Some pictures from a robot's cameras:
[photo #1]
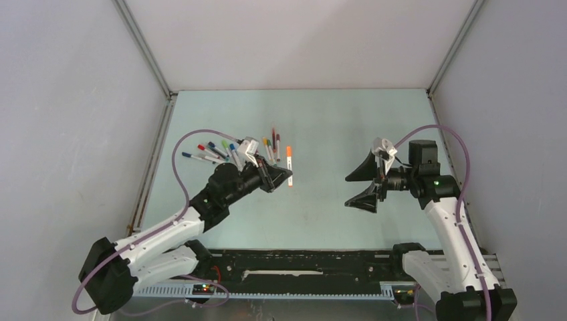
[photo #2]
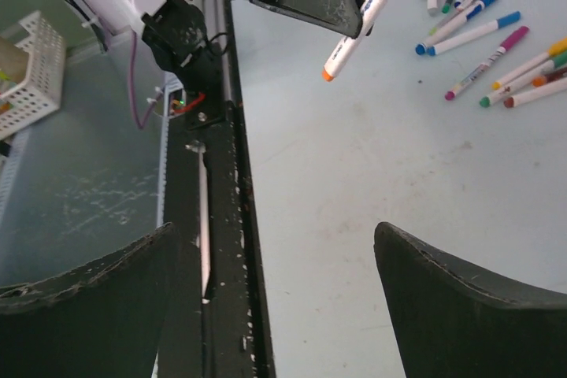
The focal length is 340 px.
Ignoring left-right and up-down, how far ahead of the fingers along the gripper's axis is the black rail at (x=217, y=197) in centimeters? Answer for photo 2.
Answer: Approx. 21.2cm.
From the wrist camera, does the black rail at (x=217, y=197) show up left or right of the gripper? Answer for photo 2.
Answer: For the black rail at (x=217, y=197), it's left.
